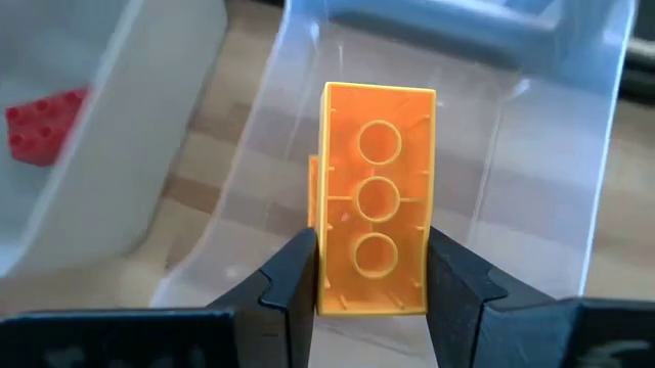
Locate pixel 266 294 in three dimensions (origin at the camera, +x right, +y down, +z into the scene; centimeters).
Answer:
(-1.3, 2.1, 6.4)

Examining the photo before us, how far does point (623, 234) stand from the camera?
0.651ft

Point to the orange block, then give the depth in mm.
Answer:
(376, 194), 93 mm

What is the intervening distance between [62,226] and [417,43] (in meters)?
0.206

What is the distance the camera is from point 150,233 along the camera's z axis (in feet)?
0.652

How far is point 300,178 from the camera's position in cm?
20.1

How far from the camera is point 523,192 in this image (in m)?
0.202

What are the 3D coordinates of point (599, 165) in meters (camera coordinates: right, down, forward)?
(0.163, -0.013, 0.203)

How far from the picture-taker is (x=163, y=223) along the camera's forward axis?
200mm

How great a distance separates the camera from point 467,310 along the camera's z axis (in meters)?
0.065

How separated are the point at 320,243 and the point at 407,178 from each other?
0.030 meters

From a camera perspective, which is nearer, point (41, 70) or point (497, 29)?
point (497, 29)

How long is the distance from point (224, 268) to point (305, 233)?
0.382ft

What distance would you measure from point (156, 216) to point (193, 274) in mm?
42

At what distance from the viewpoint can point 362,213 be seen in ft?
0.300

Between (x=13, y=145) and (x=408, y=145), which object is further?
(x=13, y=145)

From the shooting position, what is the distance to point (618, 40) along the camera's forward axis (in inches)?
5.14

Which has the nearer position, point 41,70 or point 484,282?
point 484,282
